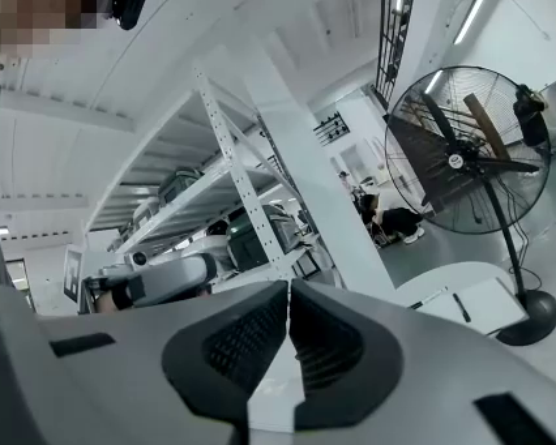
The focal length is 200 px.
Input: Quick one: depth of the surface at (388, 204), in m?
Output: 2.161 meters
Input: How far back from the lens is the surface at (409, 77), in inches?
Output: 112.5 inches
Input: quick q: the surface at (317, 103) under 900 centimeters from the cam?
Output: yes
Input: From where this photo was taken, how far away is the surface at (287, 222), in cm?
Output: 94.4 centimeters
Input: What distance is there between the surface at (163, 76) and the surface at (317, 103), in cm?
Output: 533.1 centimeters
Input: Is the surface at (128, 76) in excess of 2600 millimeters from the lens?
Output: no
